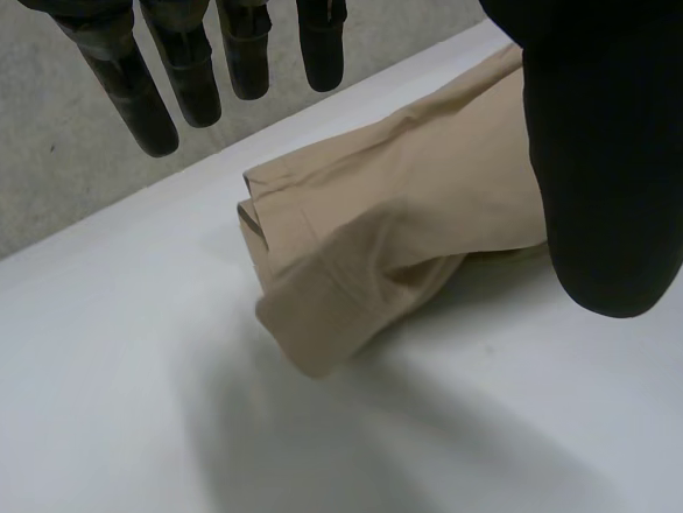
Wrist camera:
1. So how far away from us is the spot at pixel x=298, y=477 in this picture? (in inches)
around 9in
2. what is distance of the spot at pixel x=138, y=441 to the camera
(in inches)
around 11in
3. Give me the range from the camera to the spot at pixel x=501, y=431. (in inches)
around 9in
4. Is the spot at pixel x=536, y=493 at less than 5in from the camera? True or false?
false
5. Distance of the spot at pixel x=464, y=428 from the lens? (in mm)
around 227mm
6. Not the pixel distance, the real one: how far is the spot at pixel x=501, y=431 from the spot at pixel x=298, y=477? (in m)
around 0.10m
